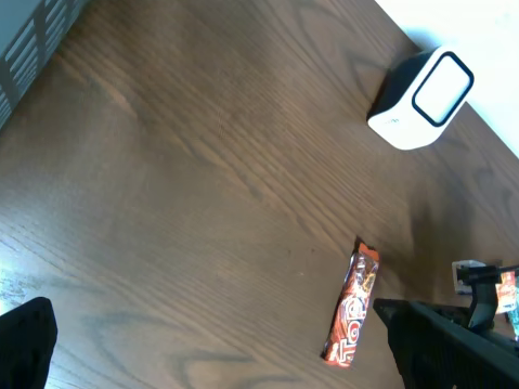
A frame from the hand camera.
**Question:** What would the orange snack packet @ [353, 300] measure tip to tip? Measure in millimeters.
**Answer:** 177 millimeters

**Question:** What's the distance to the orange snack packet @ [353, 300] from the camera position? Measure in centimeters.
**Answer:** 51.1 centimeters

